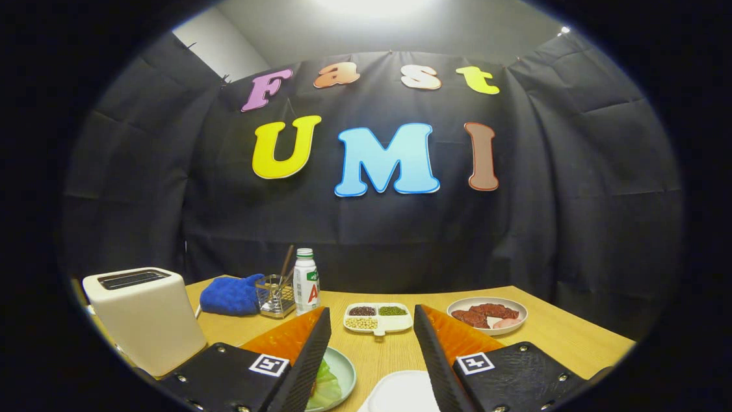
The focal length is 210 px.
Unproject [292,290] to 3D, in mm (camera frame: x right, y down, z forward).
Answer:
(-205, 258, 513)

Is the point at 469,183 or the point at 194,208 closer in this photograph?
the point at 469,183

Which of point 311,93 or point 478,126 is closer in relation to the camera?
point 478,126

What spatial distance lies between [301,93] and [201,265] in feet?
3.544

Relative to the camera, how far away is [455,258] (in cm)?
67.8

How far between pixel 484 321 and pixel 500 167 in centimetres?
62.5

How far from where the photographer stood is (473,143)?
2.317 feet

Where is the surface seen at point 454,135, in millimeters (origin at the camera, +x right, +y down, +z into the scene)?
(329, -314, 718)

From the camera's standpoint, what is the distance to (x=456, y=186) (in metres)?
0.695

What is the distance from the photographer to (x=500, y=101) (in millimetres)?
712

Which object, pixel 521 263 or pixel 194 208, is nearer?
pixel 521 263

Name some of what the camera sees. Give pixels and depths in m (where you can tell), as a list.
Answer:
- wire utensil holder (276,296)
- blue mitt (231,294): 0.427 m
- white bottle (305,281): 0.434 m
- white tray (402,401)
- cream toaster (145,317)
- wooden table (558,336)

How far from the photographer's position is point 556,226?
0.602 metres

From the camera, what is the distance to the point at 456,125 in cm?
72.3

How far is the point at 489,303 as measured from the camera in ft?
1.506

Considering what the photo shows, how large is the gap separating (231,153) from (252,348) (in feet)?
3.426

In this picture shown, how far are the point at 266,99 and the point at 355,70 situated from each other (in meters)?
0.477

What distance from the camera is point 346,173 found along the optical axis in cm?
75.3
